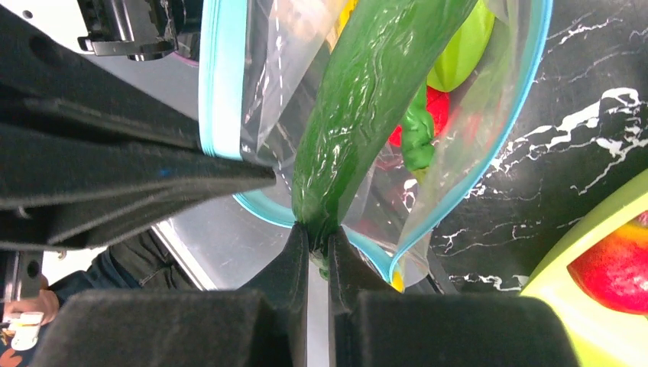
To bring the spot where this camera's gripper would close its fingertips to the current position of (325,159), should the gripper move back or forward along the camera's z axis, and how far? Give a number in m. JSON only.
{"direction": "back", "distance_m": 0.038}

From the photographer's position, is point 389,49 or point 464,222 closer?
point 389,49

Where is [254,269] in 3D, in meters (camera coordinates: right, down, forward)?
(-0.134, 0.156, 0.628)

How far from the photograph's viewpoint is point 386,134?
0.11 metres

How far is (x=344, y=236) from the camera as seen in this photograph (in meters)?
0.12

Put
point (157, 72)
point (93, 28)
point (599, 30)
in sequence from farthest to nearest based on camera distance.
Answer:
point (157, 72) → point (93, 28) → point (599, 30)

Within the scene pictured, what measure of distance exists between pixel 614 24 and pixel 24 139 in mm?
323

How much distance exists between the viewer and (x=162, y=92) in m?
0.51

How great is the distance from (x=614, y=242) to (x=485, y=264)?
14.1cm

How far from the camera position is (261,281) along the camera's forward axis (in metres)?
0.08

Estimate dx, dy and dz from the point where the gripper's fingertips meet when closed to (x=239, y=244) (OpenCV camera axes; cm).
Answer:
(-15.5, 8.6, 46.0)

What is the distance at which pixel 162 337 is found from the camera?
3.1 centimetres

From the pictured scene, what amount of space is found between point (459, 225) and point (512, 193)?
0.07m

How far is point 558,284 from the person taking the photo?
33.0 cm

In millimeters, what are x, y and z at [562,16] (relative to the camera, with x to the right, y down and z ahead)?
(172, -123, 236)

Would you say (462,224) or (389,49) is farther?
(462,224)

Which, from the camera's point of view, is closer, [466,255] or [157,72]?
[466,255]

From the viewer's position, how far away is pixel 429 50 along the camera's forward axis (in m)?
0.09

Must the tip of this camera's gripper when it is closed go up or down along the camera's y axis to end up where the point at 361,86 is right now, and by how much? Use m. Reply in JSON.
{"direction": "up", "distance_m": 0.049}

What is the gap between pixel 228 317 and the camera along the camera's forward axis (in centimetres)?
3.2

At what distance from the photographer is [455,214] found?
35.8 centimetres

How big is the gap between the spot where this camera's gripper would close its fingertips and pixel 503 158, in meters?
0.23

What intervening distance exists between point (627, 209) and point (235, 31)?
0.25 m

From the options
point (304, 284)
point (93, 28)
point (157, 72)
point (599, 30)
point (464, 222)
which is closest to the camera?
point (304, 284)

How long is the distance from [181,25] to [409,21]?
330mm

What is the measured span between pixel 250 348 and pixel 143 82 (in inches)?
23.58

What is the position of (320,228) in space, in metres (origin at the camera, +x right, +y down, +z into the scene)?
(-0.002, 0.016, 0.125)
